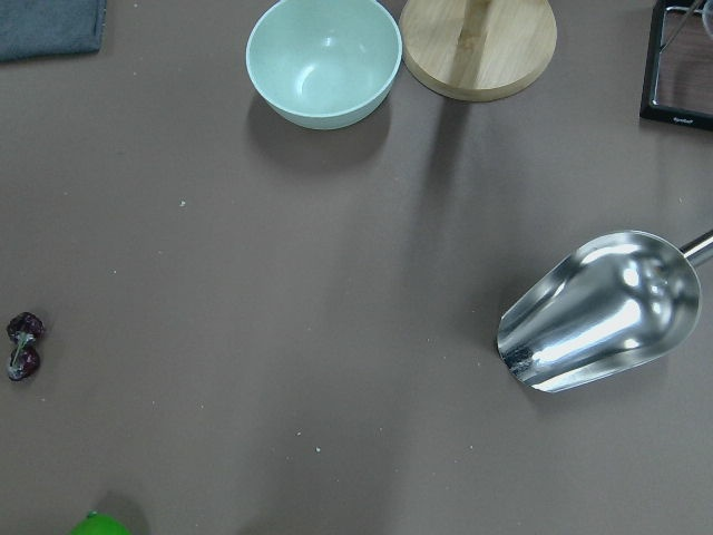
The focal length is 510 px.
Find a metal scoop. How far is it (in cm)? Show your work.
Location: (617, 303)
Edge pixels: (590, 242), (630, 366)
Span in pixels = √((630 − 590)² + (366 − 242)²) = 130 px
Real span ≈ 9.7 cm
Depth = focal length × real span ÷ span in pixels = 510 × 9.7 ÷ 130 = 38.1 cm
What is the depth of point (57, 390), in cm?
42.9
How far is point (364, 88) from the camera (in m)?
0.49
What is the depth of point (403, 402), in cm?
40.8
